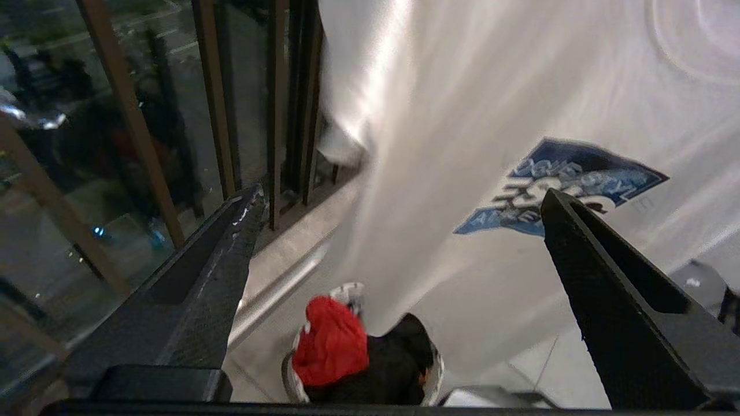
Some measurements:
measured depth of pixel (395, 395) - 877 mm
